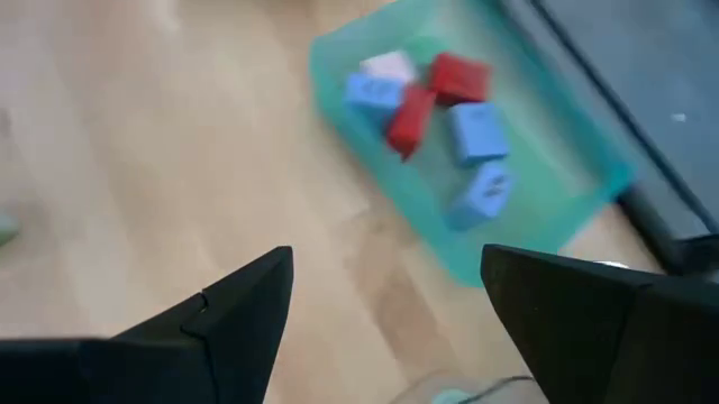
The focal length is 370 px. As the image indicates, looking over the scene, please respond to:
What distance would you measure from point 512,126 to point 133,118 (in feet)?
1.210

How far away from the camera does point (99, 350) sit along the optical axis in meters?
0.038

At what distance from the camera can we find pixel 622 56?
1.481 feet

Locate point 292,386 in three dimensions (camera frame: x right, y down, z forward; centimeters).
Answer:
(-5.0, 14.3, 27.8)

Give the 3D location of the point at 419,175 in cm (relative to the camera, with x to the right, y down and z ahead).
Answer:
(5.9, -2.3, 35.2)

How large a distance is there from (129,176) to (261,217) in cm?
11.2

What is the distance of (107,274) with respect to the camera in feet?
0.905

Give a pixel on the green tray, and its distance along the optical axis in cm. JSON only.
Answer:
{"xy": [528, 219], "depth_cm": 36.0}

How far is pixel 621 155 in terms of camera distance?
1.056 ft

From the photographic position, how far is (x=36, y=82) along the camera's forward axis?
0.308 meters

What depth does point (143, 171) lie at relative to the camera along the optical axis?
0.303m

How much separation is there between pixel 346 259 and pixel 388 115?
0.129 metres

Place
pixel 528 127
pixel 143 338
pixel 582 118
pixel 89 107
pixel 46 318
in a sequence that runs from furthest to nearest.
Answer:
1. pixel 528 127
2. pixel 582 118
3. pixel 89 107
4. pixel 46 318
5. pixel 143 338

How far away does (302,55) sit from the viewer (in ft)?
1.204

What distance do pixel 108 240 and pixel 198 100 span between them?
0.141m

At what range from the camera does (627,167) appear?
321mm

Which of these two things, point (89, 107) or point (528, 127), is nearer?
point (89, 107)

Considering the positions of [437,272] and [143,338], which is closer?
[143,338]
